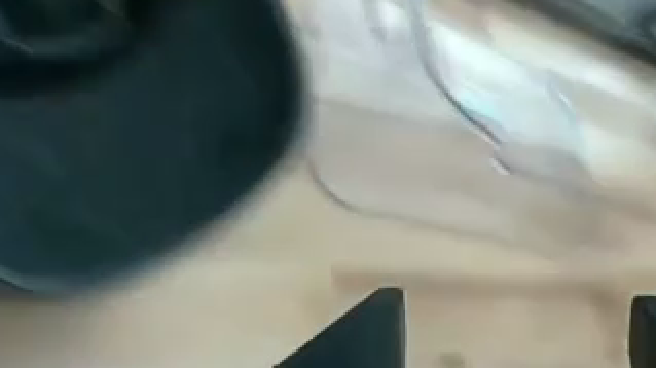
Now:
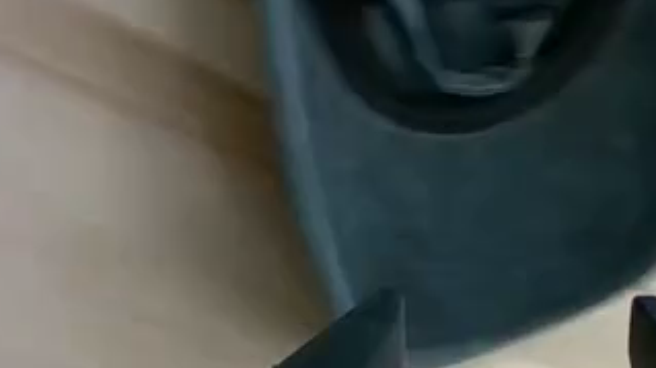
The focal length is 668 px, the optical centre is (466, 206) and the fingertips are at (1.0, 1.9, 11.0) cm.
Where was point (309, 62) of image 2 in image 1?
out of view
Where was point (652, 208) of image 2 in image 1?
[272, 103]
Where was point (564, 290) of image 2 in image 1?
[211, 195]
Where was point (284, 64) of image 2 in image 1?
out of view
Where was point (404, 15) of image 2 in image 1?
out of view
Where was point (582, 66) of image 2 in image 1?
[170, 4]
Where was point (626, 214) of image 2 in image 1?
[251, 116]
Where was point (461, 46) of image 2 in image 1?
[51, 13]
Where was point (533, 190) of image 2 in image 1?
[154, 120]
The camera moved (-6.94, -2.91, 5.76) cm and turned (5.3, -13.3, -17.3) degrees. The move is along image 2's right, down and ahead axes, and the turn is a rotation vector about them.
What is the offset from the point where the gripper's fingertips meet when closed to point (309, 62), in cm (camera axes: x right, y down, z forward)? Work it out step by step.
Same point in image 1: out of view, so can't triangulate
Estimated depth: about 16.4 cm
Right of the camera = (x - centre x) * depth / focal length = (309 - 466) * 16.4 / 668 = -3.9 cm
Down from the camera = (y - centre y) * depth / focal length = (62 - 206) * 16.4 / 668 = -3.5 cm
Offset = (right, down, depth) - fingertips = (-3.9, -3.5, 16.4) - (1.0, 1.9, 11.0) = (-4.9, -5.4, 5.4) cm
Is that point where the fingertips would close? no
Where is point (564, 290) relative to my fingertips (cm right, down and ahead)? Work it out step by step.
Same point in image 1: (211, 195)
Lens distortion: small
With the camera's turn undone = (211, 195) rotated by (-5.3, 13.3, 17.3) degrees = (380, 207)
Shift in x = 380 - 564 = -184 px
Pixels from centre = 380 - 466 = -86 px
Depth = (focal length * move right - pixels from centre * move ahead) / shift = (668 * (-6.94) - (-86) * 5.76) / (-184) = (-4635.92 - (-495.36)) / (-184) = -4140.56 / (-184) = 22.5 cm
Right of the camera = (x - centre x) * depth / focal length = (564 - 466) * 22.5 / 668 = 3.3 cm
Down from the camera = (y - centre y) * depth / focal length = (290 - 206) * 22.5 / 668 = 2.8 cm
Offset = (right, down, depth) - fingertips = (3.3, 2.8, 22.5) - (1.0, 1.9, 11.0) = (2.3, 0.9, 11.5) cm
Is that point where the fingertips would close? no
